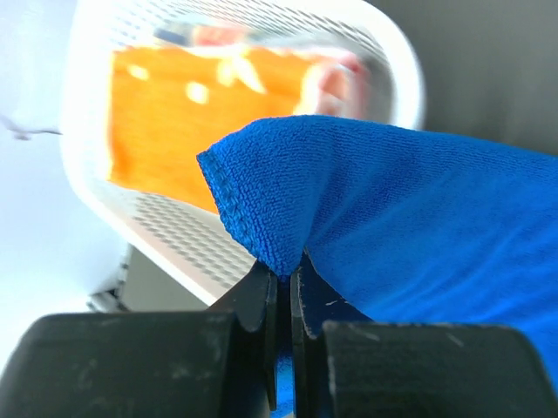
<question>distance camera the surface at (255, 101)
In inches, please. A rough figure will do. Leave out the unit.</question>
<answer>9</answer>
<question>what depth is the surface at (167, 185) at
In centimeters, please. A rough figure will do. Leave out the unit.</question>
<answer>32</answer>
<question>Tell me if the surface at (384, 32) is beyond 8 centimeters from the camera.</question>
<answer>yes</answer>
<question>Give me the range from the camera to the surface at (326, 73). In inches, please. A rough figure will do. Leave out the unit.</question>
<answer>8</answer>
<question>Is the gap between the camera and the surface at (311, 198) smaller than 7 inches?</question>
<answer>yes</answer>
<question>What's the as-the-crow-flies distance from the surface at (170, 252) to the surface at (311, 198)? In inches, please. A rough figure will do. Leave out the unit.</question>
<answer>9</answer>
